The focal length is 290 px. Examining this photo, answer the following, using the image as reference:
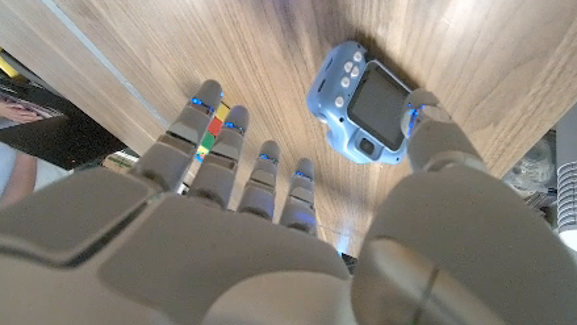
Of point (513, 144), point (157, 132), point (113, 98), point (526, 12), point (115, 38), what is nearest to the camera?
point (526, 12)

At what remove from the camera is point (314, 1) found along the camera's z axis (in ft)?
0.58

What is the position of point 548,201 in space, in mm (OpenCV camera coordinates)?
(1372, 190, 1450)

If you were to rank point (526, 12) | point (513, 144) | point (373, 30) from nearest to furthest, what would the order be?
point (526, 12), point (373, 30), point (513, 144)

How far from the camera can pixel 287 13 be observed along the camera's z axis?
0.640ft

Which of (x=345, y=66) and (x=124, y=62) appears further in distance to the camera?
(x=124, y=62)

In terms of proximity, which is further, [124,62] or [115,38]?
[124,62]

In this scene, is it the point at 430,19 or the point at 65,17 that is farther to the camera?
the point at 65,17

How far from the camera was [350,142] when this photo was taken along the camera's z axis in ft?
0.61

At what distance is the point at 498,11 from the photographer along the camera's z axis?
0.14 m

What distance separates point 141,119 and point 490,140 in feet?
1.69

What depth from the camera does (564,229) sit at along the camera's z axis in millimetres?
806

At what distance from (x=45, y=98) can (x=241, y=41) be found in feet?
2.28

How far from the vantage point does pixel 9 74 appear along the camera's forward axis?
0.70m

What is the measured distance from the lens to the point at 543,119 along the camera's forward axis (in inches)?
7.13

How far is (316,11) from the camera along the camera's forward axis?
183mm

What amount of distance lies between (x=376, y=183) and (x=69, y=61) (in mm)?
452

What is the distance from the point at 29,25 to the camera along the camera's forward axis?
0.38 metres

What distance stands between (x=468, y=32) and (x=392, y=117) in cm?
6.2

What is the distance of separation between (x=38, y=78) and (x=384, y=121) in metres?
0.76

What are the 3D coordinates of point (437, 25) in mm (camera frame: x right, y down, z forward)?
(85, -73, 157)

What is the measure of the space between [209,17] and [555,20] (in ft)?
0.73

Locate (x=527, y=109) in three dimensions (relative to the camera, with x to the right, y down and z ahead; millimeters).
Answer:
(159, -32, 180)
